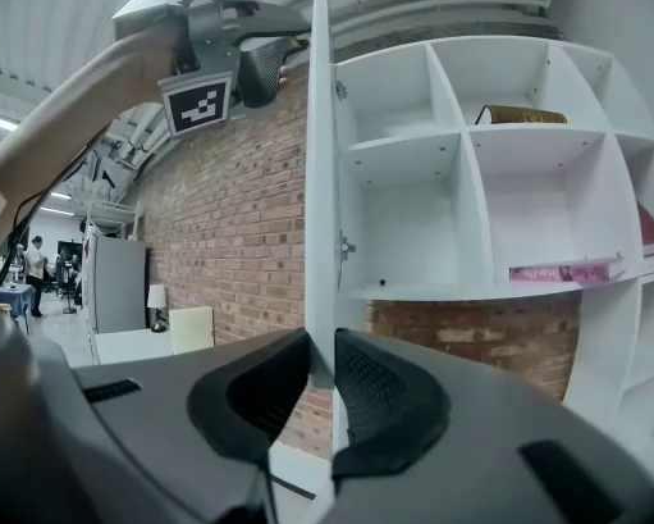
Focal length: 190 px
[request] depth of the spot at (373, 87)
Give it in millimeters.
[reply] 470 millimeters
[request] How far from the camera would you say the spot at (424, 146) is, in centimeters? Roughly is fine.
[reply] 35 centimeters
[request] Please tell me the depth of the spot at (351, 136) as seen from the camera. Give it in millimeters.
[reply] 527 millimeters
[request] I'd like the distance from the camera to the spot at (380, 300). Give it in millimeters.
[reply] 665 millimeters
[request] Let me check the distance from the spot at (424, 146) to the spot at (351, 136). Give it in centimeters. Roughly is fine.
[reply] 27 centimeters
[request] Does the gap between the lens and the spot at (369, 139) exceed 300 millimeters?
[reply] yes
